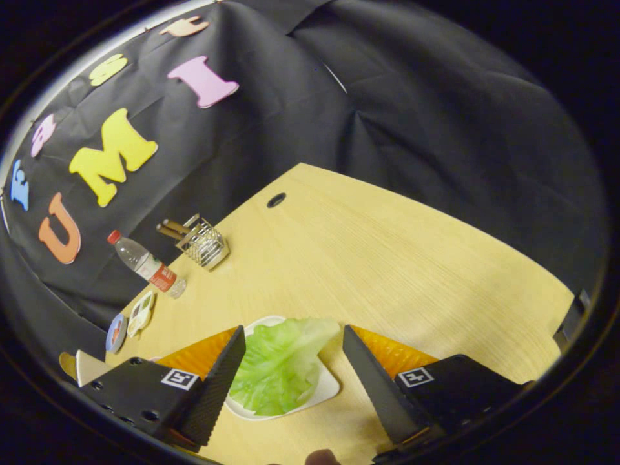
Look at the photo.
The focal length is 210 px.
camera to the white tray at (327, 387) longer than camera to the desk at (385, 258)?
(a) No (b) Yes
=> a
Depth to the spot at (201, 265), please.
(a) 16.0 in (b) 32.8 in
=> a
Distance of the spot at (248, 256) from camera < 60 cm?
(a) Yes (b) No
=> a
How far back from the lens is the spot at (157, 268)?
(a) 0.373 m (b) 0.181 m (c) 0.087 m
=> a
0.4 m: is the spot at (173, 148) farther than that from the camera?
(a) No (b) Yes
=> b
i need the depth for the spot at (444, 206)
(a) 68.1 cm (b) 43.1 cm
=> a
